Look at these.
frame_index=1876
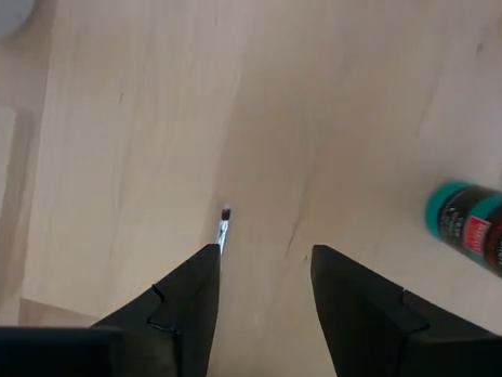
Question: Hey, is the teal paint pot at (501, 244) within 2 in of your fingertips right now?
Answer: no

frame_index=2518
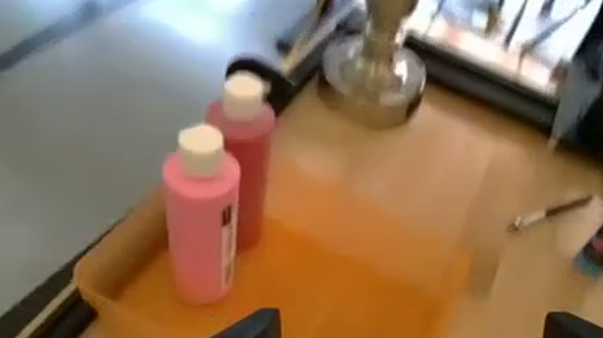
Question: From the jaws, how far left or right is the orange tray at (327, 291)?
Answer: left by 1.7 in

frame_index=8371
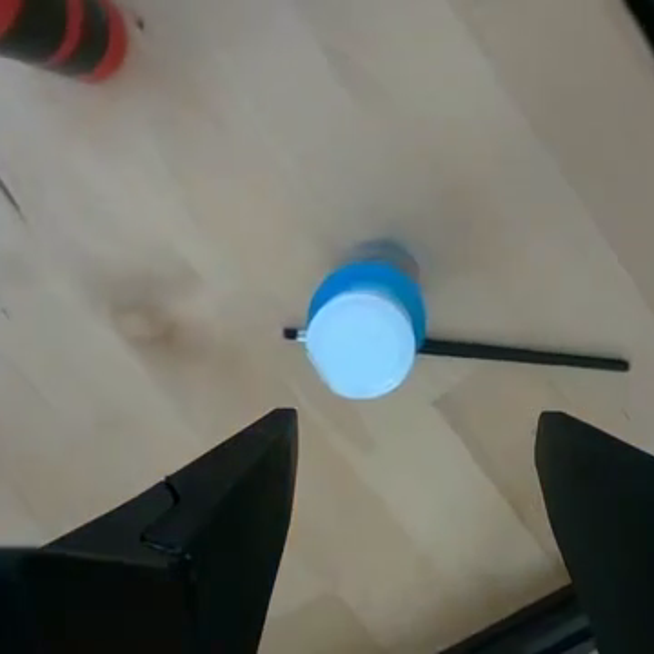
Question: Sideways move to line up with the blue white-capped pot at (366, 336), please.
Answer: left by 0.4 in

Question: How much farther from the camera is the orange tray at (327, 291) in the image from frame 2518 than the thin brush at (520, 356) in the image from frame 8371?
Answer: 9.0 in

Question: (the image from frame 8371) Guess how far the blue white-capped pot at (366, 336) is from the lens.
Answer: 5.6 in

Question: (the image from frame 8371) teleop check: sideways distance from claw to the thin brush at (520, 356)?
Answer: right by 2.2 in

